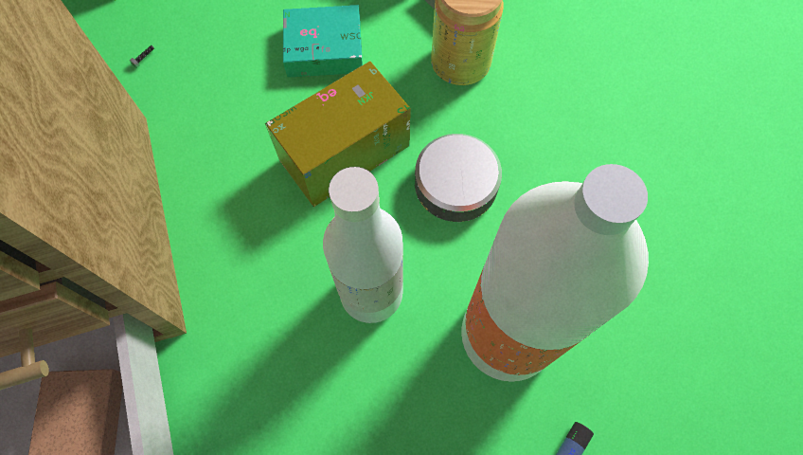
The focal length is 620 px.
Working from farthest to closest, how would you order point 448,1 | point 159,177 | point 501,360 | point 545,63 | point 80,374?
1. point 545,63
2. point 159,177
3. point 448,1
4. point 80,374
5. point 501,360

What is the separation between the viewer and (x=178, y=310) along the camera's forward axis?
572 millimetres

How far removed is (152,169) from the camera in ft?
2.063

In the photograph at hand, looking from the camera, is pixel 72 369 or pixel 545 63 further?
pixel 545 63

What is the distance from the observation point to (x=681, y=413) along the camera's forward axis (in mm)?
550

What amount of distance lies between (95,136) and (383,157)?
0.872 ft

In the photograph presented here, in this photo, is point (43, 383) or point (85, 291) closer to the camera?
point (85, 291)

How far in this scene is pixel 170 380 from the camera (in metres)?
0.561

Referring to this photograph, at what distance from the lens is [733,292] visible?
591 millimetres

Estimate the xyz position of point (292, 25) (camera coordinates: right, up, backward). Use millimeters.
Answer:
(-119, 220, -673)

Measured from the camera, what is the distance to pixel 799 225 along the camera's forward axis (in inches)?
24.26

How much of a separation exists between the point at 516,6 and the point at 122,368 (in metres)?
0.560

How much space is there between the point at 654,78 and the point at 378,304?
0.408m

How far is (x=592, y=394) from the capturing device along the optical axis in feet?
1.824

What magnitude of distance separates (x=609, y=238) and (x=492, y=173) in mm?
304

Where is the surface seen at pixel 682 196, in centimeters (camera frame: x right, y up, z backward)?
(28.5, 3.1, -62.8)

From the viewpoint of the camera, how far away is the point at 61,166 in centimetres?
40.1
